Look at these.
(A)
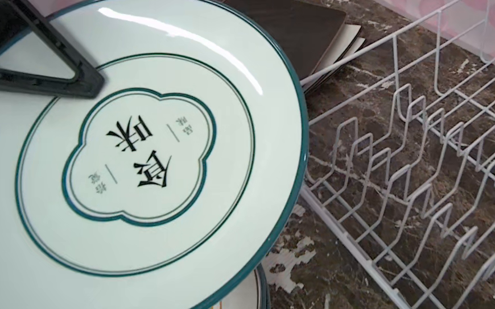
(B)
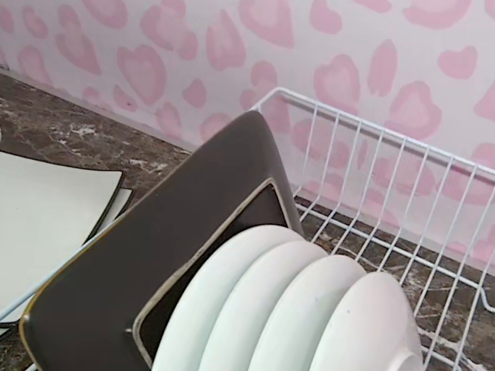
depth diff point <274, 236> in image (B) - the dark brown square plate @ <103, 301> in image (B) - 2.8 inches.
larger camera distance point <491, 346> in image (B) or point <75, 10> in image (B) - Point <75, 10> in image (B).
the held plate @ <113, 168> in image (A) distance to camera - 10.0 inches.
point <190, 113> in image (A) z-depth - 10.2 inches.
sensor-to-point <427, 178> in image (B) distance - 22.7 inches.
